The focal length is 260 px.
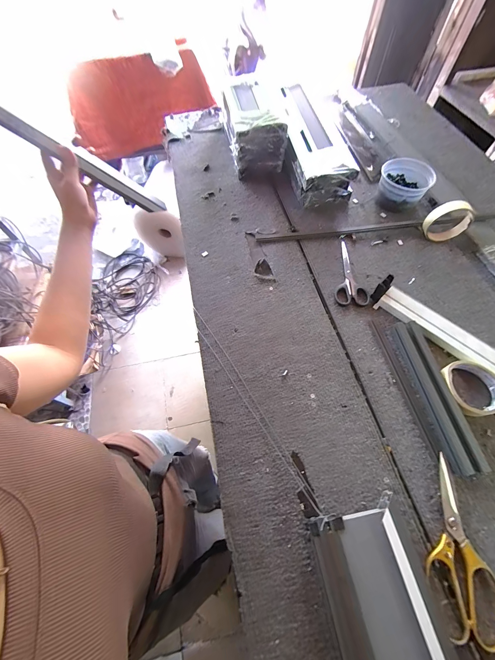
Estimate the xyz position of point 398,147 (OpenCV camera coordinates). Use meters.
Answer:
(0.457, -0.553, 0.792)

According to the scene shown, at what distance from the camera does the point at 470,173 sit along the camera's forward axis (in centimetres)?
72.8

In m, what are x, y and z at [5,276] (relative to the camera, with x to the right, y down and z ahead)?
(-1.050, -0.231, 1.134)

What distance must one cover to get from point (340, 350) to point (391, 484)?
0.212 meters

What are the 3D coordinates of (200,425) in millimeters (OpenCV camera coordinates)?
(-267, 545, 1497)

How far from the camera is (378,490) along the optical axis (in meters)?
0.371

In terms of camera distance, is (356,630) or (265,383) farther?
(265,383)

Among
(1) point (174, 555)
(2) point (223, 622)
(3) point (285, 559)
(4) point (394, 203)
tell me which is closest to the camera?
(3) point (285, 559)

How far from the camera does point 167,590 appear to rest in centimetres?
36.3

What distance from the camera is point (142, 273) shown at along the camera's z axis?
2.137 m

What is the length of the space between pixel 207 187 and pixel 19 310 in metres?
1.000

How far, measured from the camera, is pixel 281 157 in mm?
712

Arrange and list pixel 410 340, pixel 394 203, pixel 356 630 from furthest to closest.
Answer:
pixel 394 203, pixel 410 340, pixel 356 630

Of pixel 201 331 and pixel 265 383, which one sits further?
pixel 201 331

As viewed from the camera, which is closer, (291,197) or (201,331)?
(201,331)

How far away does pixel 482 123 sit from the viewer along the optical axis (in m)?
1.185

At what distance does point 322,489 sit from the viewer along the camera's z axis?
0.375 meters

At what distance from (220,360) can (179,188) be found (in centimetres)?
55.2

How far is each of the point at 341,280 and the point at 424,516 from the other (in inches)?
16.14

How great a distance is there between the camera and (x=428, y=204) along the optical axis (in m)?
0.665

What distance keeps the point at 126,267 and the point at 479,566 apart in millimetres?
2456

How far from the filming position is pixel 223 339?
49.9cm

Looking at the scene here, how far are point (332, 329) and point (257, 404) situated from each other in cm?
19.9
